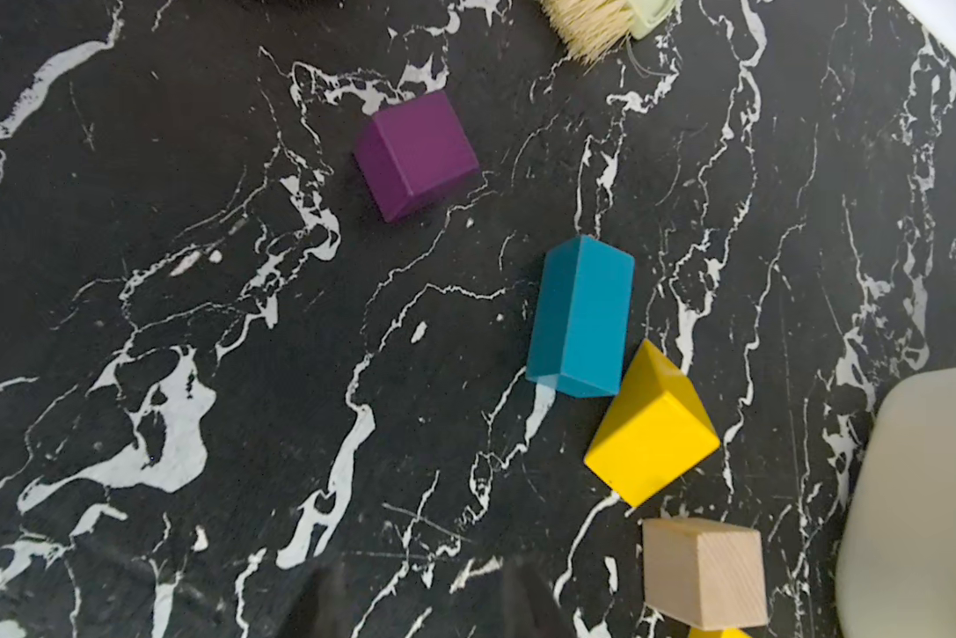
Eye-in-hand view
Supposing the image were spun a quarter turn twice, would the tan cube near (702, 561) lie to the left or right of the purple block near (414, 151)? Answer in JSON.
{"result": "left"}
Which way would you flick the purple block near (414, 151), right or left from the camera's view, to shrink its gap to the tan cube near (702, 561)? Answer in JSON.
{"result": "right"}
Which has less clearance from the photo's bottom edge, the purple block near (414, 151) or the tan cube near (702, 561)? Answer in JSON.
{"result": "the tan cube"}
